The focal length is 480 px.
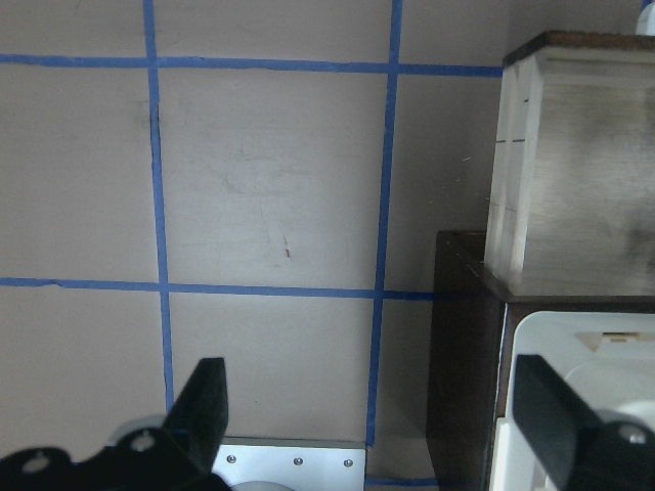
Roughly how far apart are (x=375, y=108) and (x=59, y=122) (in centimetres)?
32.3

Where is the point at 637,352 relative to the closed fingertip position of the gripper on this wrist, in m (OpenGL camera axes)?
(0.161, -0.023, -0.113)

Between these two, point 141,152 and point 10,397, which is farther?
point 10,397

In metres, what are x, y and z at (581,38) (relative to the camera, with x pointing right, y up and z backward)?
(0.151, 0.126, -0.292)

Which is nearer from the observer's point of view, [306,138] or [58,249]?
[306,138]

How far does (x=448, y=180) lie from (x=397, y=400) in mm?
263

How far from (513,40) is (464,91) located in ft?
0.216

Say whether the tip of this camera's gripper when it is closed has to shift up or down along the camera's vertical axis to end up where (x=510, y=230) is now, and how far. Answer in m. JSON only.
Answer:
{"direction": "up", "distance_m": 0.048}

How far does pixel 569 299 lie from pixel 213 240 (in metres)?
0.354

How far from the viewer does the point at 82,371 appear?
0.561 m

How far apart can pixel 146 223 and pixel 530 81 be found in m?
0.397

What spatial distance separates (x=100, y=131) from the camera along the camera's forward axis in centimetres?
49.2

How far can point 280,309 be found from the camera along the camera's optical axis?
538 mm

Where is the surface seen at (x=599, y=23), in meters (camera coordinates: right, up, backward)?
(0.256, 0.215, -0.463)

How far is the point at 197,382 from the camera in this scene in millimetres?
126

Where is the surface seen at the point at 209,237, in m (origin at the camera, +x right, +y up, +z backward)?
(-0.137, 0.007, -0.519)

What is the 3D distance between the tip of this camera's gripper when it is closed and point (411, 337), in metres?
0.399

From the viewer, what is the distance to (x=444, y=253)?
0.480 m

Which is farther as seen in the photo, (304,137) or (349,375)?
(349,375)

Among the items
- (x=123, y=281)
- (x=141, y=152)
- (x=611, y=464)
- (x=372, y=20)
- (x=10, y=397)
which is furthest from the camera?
(x=10, y=397)

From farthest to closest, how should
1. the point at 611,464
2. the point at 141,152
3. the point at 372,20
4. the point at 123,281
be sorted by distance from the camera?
the point at 123,281
the point at 141,152
the point at 372,20
the point at 611,464

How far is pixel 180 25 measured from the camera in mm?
466

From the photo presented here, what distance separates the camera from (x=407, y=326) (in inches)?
21.33

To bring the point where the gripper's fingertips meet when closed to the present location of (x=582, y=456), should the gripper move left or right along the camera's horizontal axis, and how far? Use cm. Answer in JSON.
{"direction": "right", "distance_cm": 4.2}

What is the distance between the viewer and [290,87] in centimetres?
47.9

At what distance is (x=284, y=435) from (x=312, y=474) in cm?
5.7

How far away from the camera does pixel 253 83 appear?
0.479 metres
